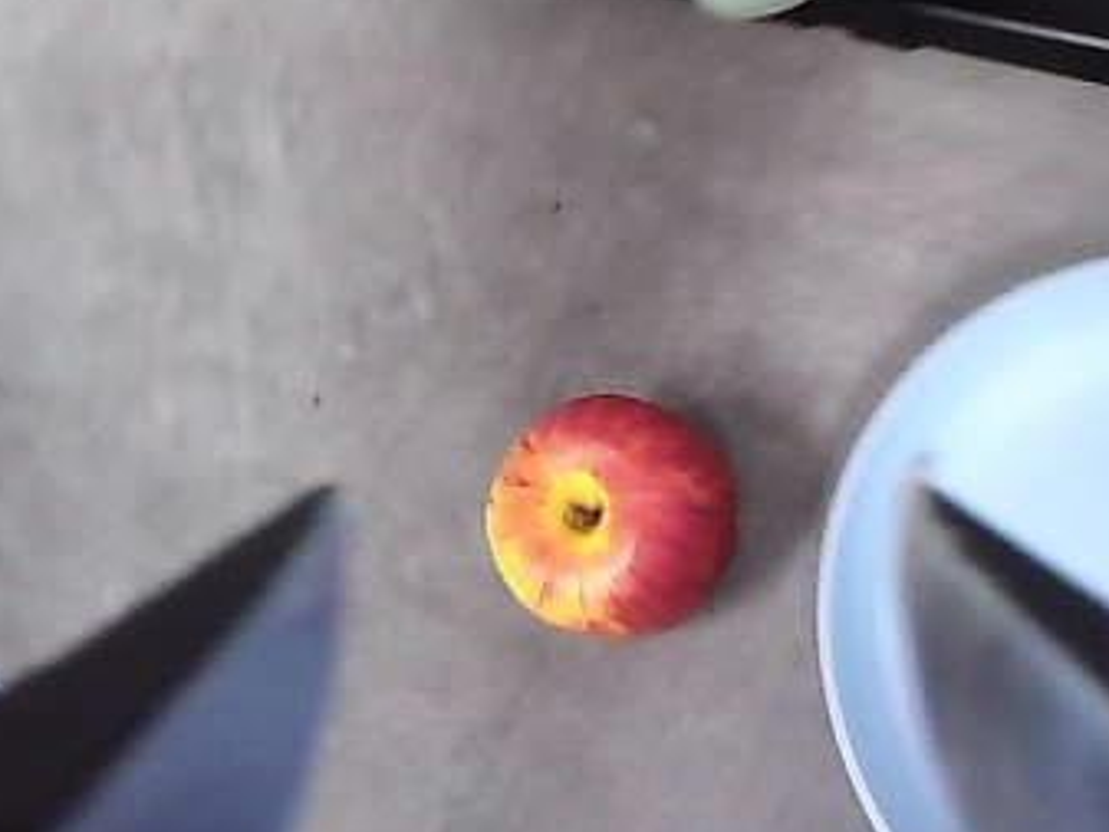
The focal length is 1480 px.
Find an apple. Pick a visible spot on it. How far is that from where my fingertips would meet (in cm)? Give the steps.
Where the fingertips would meet: at (633, 521), depth: about 13.4 cm
Apple: at (613, 494), depth: about 43.2 cm
Forward = object depth - fingertip depth = 43.2 - 13.4 = 29.8 cm
Right of the fingertips: about -0.6 cm
Down from the fingertips: about 5.0 cm
Total distance = sqrt(forward^2 + right^2 + down^2) = sqrt(29.8^2 + (-0.6)^2 + 5.0^2) = 30.2 cm
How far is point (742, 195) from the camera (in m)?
0.522
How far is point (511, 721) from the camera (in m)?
0.489
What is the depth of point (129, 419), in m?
0.616
